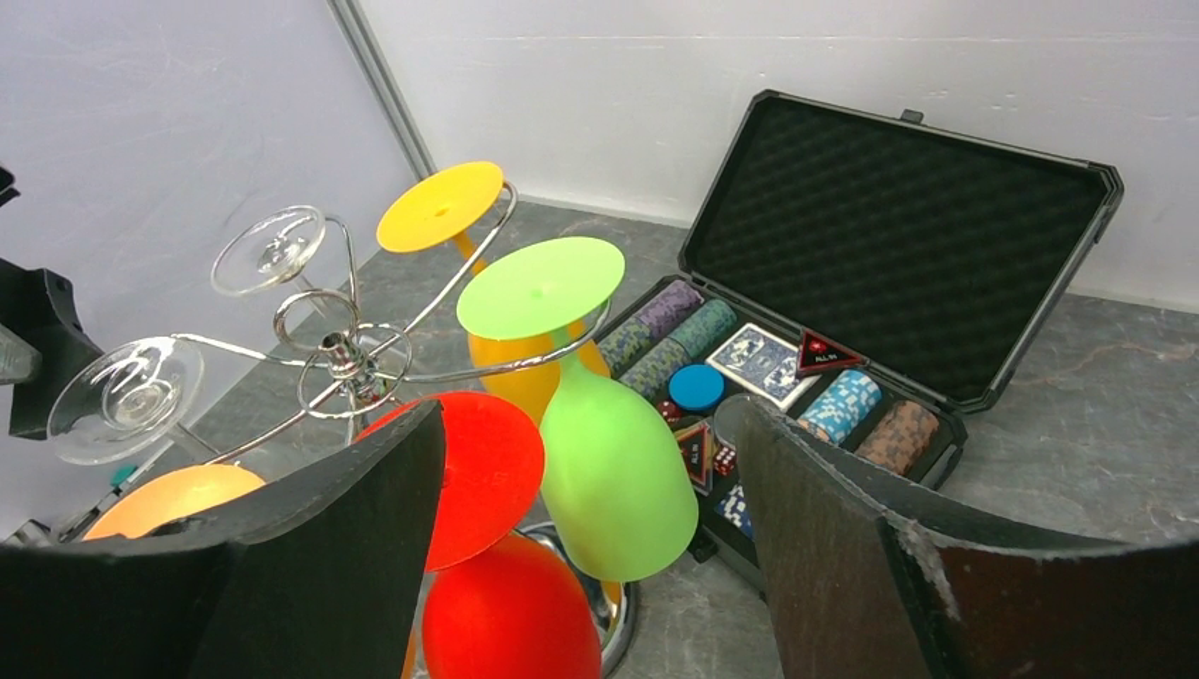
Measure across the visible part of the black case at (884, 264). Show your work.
True size ≈ 32.8 cm
Edge pixels: (713, 186), (1034, 333)
Size in pixels = √((1034 − 713)² + (333 − 186)²) = 353 px
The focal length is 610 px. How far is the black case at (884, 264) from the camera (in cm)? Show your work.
Depth = focal length × true size ÷ size in pixels = 610 × 32.8 ÷ 353 = 56.7 cm
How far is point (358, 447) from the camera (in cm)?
10.9
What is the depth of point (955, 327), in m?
0.51
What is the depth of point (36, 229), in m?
0.66
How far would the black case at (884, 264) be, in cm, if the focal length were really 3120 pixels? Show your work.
Depth = focal length × true size ÷ size in pixels = 3120 × 32.8 ÷ 353 = 289.9 cm
